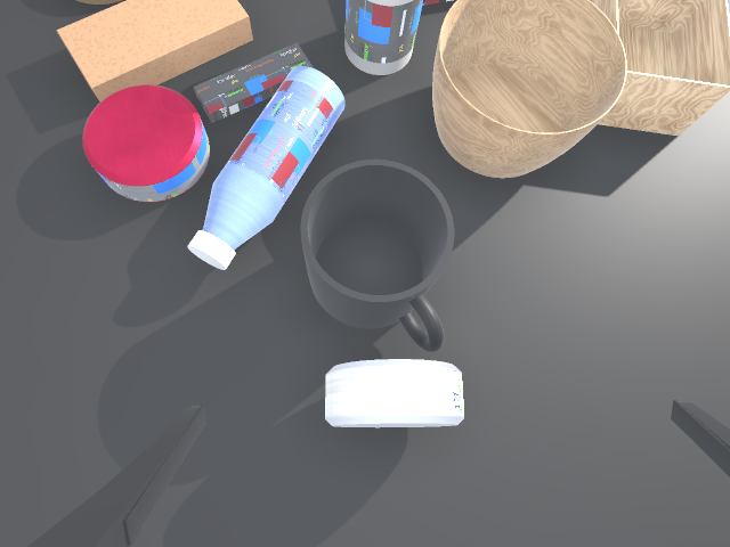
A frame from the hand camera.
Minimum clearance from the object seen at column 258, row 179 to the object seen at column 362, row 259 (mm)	31
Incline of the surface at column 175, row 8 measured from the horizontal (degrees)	0
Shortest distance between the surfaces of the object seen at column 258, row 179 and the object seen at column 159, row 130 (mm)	23
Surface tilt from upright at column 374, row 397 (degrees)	68
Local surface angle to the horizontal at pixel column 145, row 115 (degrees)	0
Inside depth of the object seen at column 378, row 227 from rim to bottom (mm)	79
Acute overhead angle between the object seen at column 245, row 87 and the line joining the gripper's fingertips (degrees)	30
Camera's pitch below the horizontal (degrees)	72
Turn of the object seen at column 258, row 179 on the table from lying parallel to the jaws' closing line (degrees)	62
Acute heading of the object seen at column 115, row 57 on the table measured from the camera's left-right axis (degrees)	34
